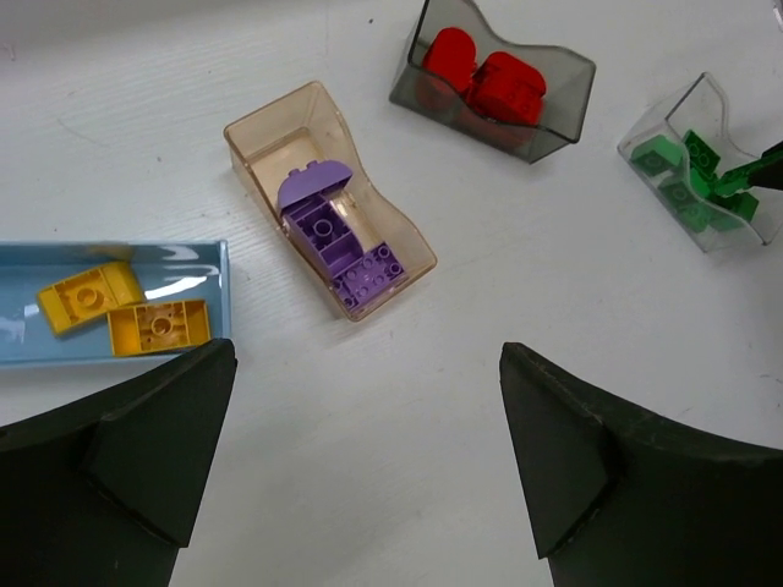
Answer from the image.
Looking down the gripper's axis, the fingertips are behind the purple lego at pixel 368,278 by seventeen centimetres.
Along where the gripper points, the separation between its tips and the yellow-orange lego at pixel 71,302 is twelve centimetres.
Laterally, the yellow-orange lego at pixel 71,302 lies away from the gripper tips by twenty-one centimetres left.
